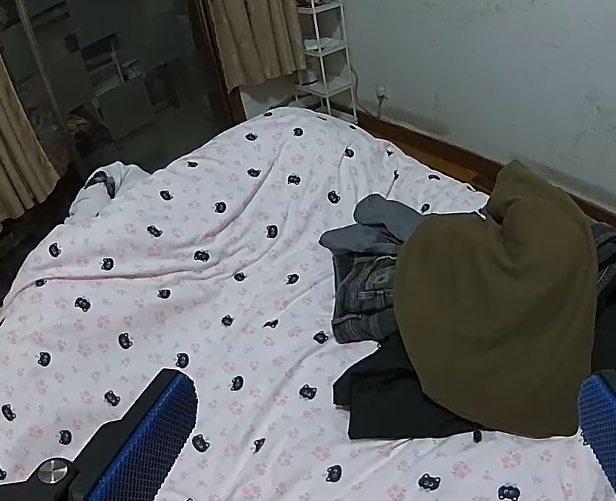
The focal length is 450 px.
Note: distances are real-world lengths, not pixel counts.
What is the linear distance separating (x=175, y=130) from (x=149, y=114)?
18.4 cm

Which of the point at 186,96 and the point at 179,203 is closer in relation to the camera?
the point at 179,203

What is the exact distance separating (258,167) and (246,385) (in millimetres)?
572

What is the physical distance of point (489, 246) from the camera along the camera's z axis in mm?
682

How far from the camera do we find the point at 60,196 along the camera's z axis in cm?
199.9

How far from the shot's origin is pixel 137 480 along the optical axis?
87mm

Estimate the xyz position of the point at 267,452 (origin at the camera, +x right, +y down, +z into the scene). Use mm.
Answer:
(-75, 328, 689)

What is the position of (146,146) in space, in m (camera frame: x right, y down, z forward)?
(-0.871, -0.536, 2.267)

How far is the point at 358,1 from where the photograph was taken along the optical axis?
2018 millimetres

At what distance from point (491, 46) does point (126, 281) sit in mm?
1538

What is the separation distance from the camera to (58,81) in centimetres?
177.1

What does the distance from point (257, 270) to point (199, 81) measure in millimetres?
1673

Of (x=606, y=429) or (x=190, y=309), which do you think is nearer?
(x=606, y=429)

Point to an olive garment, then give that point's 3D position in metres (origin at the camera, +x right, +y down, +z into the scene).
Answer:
(499, 307), at (0.288, 0.088, 0.640)

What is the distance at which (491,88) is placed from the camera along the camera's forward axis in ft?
5.520

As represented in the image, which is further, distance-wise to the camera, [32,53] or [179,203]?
[32,53]

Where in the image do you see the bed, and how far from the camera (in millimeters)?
[235, 261], 1015 millimeters

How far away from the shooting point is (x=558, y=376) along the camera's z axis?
1.969 feet

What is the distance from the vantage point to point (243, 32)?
207.2 centimetres
